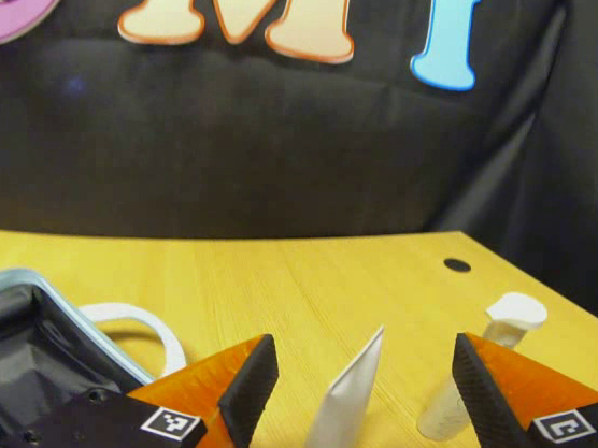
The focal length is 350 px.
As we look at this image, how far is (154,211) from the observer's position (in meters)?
0.489

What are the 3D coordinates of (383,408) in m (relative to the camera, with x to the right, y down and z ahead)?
(0.065, 0.190, 0.261)

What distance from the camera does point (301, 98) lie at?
47.9cm

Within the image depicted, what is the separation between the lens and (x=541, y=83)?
1.994 feet

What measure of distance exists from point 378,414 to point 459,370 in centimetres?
18.4

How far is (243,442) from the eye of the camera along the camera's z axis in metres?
0.088

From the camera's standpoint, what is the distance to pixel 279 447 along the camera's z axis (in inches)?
8.45

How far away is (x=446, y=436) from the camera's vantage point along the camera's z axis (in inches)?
8.50

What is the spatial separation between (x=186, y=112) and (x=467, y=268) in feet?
1.742

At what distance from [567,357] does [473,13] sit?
27.17 inches

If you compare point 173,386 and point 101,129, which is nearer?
point 173,386

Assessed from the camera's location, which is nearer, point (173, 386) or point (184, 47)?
point (173, 386)

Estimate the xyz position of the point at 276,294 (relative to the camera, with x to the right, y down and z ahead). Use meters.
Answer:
(-0.031, 0.103, 0.434)

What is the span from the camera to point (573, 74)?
54.6 centimetres

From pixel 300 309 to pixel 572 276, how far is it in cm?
65.0

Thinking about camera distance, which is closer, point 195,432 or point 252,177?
point 195,432

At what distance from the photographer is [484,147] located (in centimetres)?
64.8
